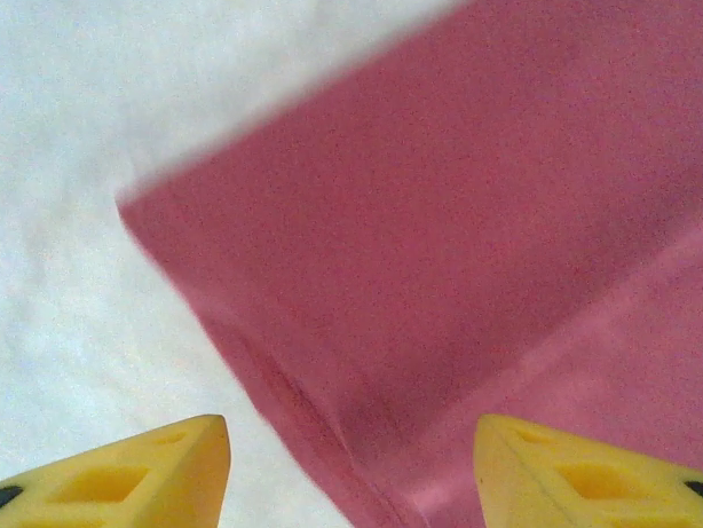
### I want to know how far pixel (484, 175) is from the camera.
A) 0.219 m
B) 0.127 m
B

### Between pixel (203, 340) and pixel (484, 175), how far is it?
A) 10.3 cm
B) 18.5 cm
A

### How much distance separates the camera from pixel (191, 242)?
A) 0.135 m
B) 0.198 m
A

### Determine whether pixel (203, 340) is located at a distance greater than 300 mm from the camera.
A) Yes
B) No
B

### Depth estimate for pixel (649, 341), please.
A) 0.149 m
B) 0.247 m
A

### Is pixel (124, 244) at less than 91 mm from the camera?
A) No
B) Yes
A

